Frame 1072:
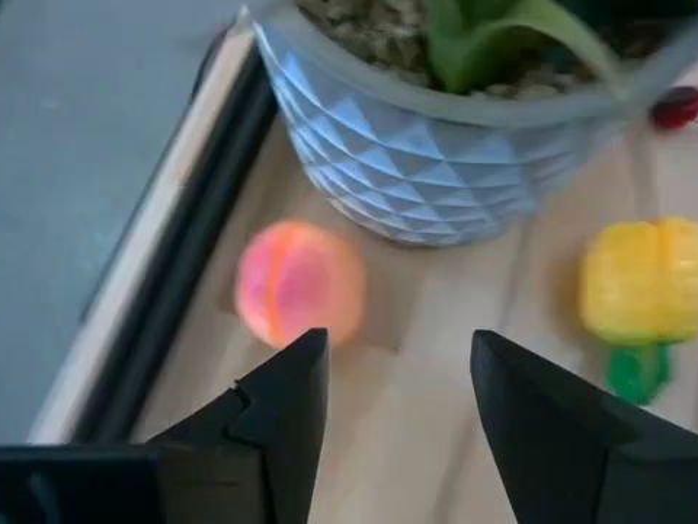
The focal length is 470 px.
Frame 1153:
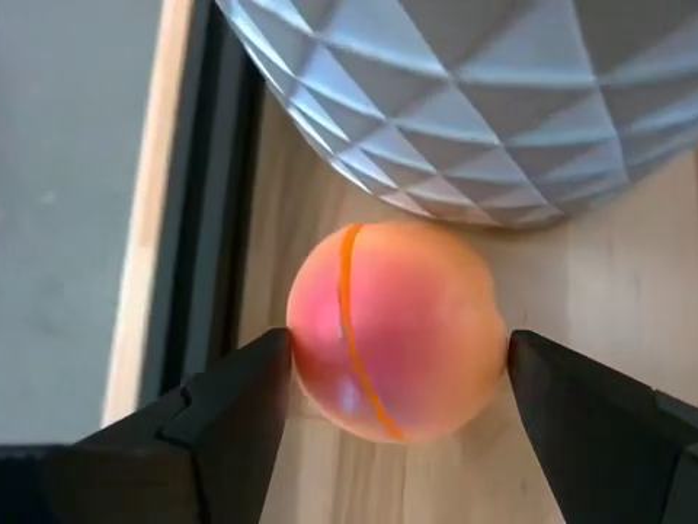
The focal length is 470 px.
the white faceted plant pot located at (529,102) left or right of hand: Right.
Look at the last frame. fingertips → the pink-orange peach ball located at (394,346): 0.013 meters.
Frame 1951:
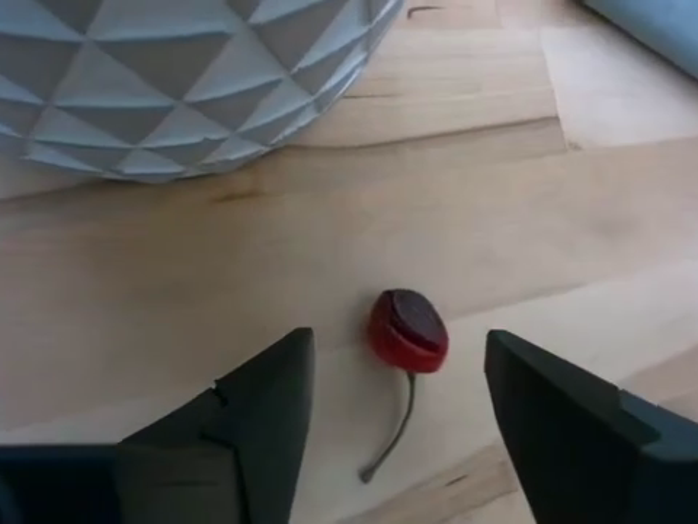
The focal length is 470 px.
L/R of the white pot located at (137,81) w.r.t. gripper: Left.
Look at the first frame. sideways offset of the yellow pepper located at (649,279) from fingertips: Right 0.101 meters.
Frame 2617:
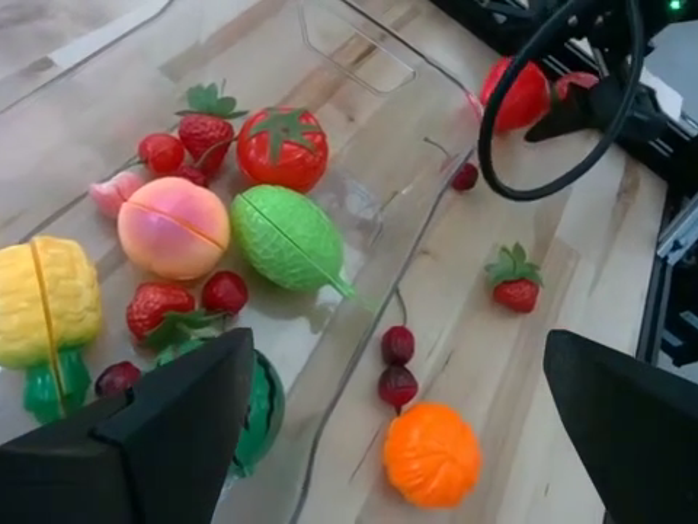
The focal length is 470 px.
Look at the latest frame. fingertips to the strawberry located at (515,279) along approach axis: 0.200 meters.
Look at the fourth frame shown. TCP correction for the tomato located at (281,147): Left 0.054 meters, then up 0.028 meters.
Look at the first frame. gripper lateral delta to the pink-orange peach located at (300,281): Left 0.033 meters.
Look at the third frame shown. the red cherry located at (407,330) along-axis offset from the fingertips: 0.009 meters.
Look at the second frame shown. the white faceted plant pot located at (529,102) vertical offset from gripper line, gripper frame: Up 0.054 meters.
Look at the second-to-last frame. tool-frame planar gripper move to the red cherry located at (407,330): Right 0.002 meters, then up 0.000 meters.
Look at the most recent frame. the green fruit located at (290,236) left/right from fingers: Left 0.046 meters.
